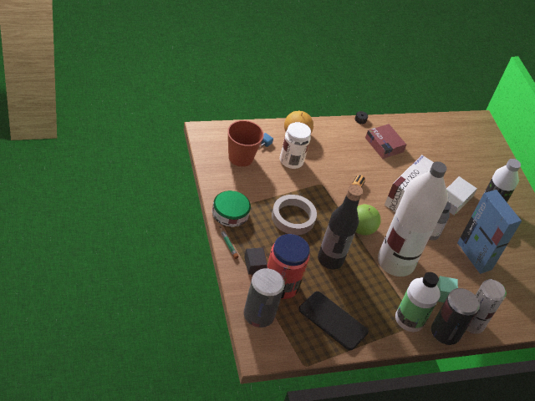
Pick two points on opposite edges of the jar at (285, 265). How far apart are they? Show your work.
Actual span ≈ 7.7 cm
Opposite edges: (268, 260), (304, 271)
Span in pixels = √((304 − 268)² + (271 − 260)²) = 38 px
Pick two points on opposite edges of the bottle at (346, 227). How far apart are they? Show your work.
Actual span ≈ 5.8 cm
Opposite edges: (329, 222), (356, 231)
Span in pixels = √((356 − 329)² + (231 − 222)²) = 28 px
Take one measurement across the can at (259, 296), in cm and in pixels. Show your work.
Actual span ≈ 6.4 cm
Opposite edges: (247, 294), (279, 301)
Span in pixels = √((279 − 247)² + (301 − 294)²) = 33 px
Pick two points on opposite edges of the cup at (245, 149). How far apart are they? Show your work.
Actual span ≈ 10.8 cm
Opposite edges: (245, 120), (245, 165)
Span in pixels = 165 − 120 = 45 px
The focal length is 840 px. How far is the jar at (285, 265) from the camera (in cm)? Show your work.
Distance = focal length × actual span ÷ span in pixels = 840 × 7.7 ÷ 38 = 170.2 cm
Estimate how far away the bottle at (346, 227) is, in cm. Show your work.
Distance = focal length × actual span ÷ span in pixels = 840 × 5.8 ÷ 28 = 174.0 cm
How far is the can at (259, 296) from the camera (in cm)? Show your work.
Distance = focal length × actual span ÷ span in pixels = 840 × 6.4 ÷ 33 = 162.9 cm
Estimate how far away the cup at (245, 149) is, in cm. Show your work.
Distance = focal length × actual span ÷ span in pixels = 840 × 10.8 ÷ 45 = 201.6 cm
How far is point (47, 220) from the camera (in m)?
2.835
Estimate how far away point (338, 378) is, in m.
2.612
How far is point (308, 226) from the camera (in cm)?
188.9
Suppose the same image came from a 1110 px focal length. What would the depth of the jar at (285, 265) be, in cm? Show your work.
Distance = focal length × actual span ÷ span in pixels = 1110 × 7.7 ÷ 38 = 224.9 cm
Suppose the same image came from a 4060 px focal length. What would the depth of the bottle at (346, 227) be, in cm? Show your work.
Distance = focal length × actual span ÷ span in pixels = 4060 × 5.8 ÷ 28 = 841.0 cm
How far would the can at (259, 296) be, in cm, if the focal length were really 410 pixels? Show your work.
Distance = focal length × actual span ÷ span in pixels = 410 × 6.4 ÷ 33 = 79.5 cm
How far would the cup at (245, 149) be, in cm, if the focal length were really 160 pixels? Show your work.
Distance = focal length × actual span ÷ span in pixels = 160 × 10.8 ÷ 45 = 38.4 cm
